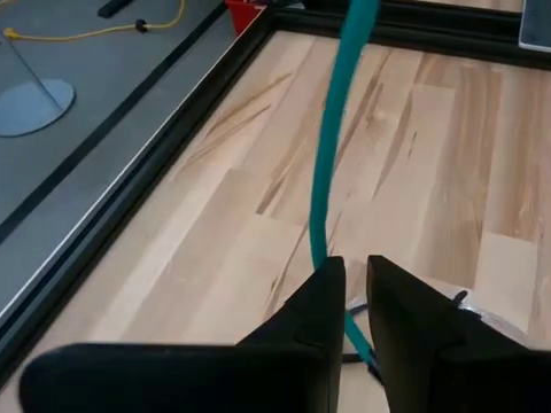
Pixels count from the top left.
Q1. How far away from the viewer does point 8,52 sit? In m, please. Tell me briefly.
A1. The depth of point 8,52 is 2.237 meters.

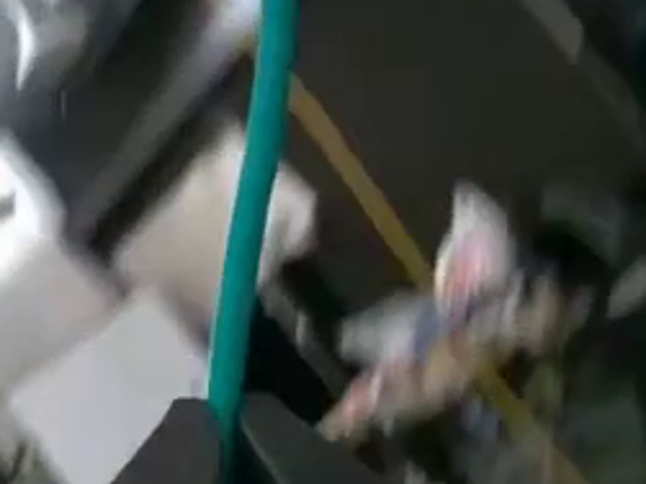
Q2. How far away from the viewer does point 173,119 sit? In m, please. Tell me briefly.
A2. The depth of point 173,119 is 4.412 meters.

